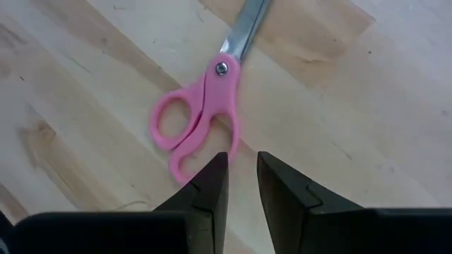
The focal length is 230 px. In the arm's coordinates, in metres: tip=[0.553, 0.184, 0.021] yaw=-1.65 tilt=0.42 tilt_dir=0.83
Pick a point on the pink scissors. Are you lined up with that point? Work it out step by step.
Pink scissors: pixel (205, 106)
Spot straight below the gripper: (256, 154)
Offset right in the picture ≈ -0.027 m
Offset up in the picture ≈ 0.027 m
Picture right, in the arm's axes = (cos(yaw), sin(yaw)) = (cos(-1.65), sin(-1.65)) = (-0.079, -0.997)
Picture up, in the arm's axes = (-sin(yaw), cos(yaw)) = (0.997, -0.079)
Move = offset right × picture right + offset up × picture up = -0.027 × (-0.079, -0.997) + 0.027 × (0.997, -0.079) = (0.029, 0.025) m
Target = tip + move = (0.553, 0.184) + (0.029, 0.025) = (0.582, 0.209) m
Distance to move = √(0.029² + 0.025²) = 0.038 m
Lined up (within 0.02 m)? 0.038 ≥ 0.02, so no
